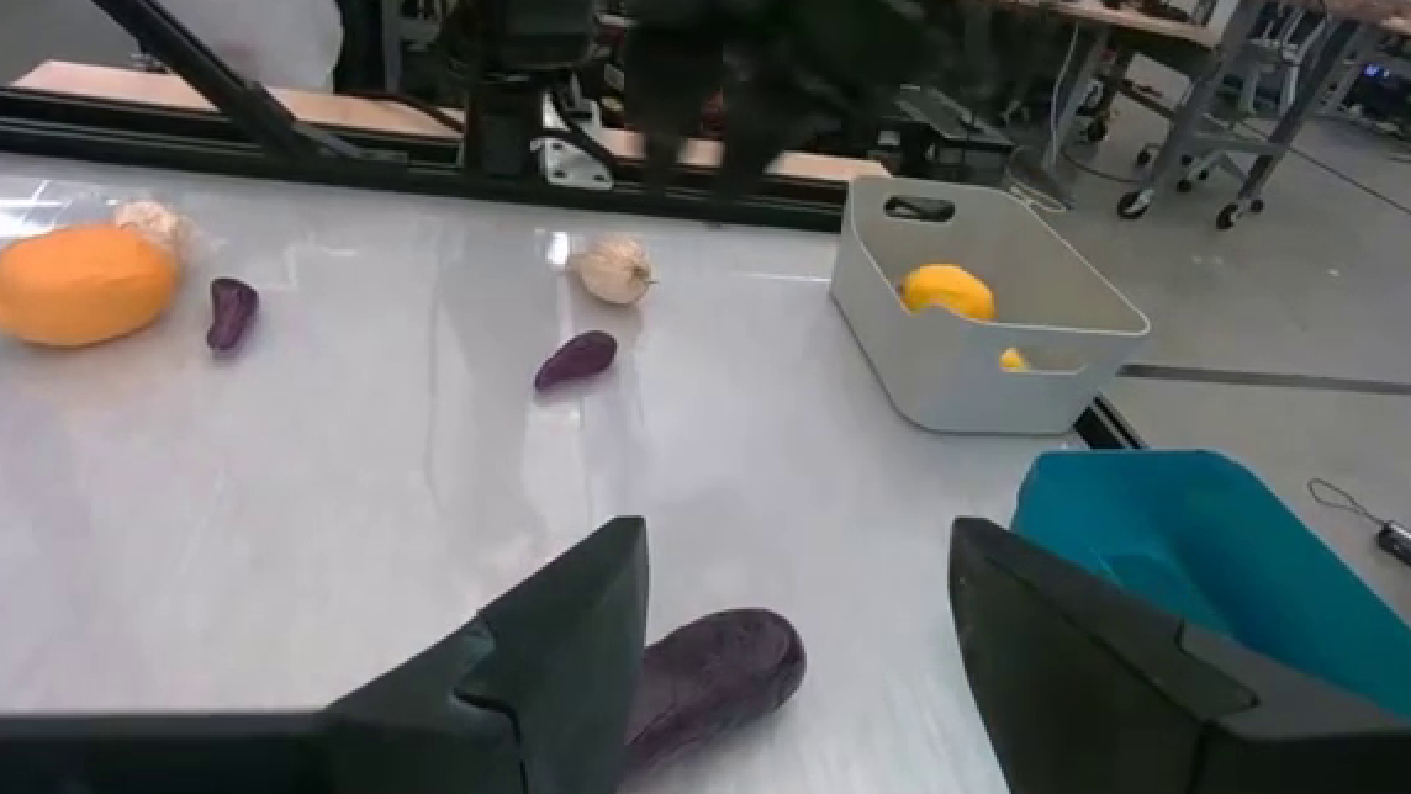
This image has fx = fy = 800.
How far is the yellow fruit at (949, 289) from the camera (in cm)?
46.6
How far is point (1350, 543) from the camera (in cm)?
203.7
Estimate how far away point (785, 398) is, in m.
0.477
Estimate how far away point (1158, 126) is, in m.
4.294
